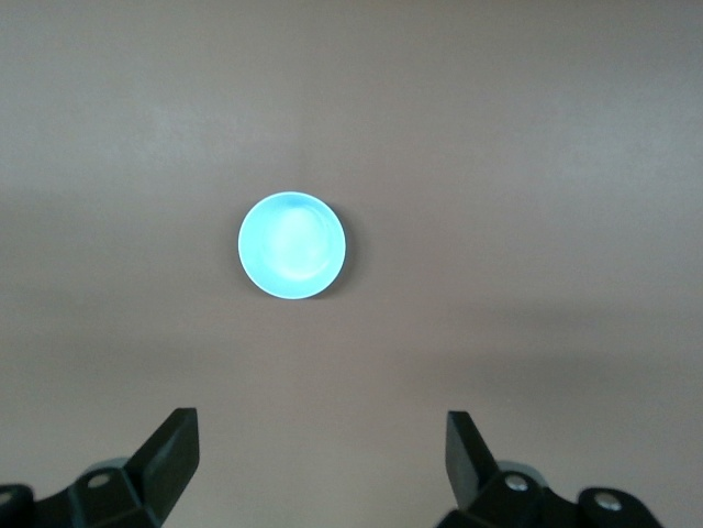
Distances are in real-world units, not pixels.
measured distance point (141, 279) to point (86, 403) = 0.186 metres
point (615, 485) depth from viewpoint = 0.543 metres
point (575, 360) behind point (75, 483) (depth) = 0.421 metres
